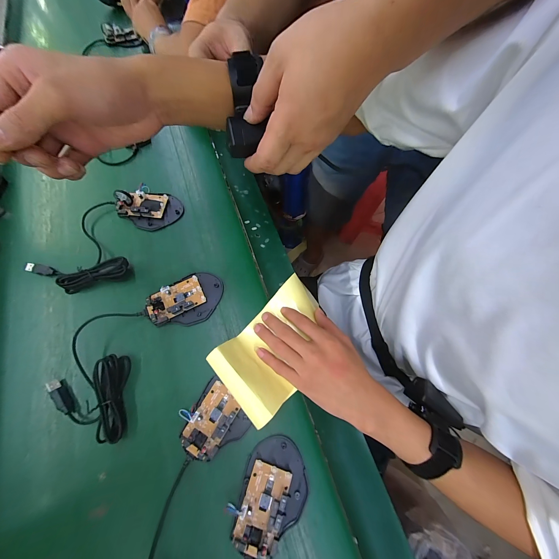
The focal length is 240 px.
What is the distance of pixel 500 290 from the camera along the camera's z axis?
0.18 m

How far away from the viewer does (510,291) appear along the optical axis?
0.579 feet

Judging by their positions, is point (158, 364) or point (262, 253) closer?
point (158, 364)

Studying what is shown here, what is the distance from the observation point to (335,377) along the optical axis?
269 mm

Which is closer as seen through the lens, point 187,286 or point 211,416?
point 211,416

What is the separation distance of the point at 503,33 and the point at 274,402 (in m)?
0.38

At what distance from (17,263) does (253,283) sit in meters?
0.36

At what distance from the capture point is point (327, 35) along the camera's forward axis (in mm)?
163

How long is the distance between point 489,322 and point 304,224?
34.99 inches

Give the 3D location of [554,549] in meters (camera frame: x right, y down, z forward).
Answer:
(0.257, 0.252, 0.220)

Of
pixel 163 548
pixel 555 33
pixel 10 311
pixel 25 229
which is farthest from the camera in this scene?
pixel 25 229

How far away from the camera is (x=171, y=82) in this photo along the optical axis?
0.683 feet

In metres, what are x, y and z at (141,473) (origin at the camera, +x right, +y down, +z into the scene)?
(-0.160, 0.226, 0.273)

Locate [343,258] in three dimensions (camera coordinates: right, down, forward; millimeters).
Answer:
(320, -104, 1177)

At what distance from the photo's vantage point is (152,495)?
0.868ft

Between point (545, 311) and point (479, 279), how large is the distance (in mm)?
46

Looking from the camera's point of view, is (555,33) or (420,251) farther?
(420,251)

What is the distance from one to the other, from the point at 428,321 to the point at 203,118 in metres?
0.33

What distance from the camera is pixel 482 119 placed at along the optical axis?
0.20 meters

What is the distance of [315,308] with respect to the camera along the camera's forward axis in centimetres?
35.0

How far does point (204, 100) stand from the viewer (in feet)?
0.76

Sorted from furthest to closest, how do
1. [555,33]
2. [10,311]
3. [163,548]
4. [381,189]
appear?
[381,189]
[10,311]
[163,548]
[555,33]

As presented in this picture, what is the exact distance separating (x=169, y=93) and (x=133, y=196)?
0.24m
